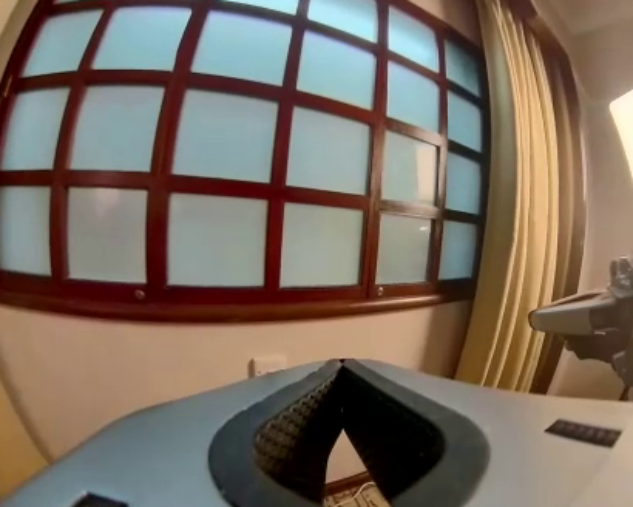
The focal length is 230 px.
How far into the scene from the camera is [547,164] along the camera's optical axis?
70.6 cm

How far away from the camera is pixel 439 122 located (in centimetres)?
69.7

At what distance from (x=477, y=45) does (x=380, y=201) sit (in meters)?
0.981

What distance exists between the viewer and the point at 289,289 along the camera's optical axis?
61.6 cm

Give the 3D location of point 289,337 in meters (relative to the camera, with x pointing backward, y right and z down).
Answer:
(-0.625, -0.076, 0.231)

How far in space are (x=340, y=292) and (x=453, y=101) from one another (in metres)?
0.843

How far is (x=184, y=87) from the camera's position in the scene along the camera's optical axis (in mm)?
464

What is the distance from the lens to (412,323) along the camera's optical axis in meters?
0.757

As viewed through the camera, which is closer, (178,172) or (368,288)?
(178,172)

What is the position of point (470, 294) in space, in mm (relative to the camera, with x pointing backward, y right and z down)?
(-835, 630, 178)

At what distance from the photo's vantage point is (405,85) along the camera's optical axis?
635 millimetres

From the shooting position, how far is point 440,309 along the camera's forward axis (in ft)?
2.604

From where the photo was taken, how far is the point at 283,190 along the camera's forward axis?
57.7 centimetres

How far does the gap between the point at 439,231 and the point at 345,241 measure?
0.370 m

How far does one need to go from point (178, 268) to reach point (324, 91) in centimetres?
60.4
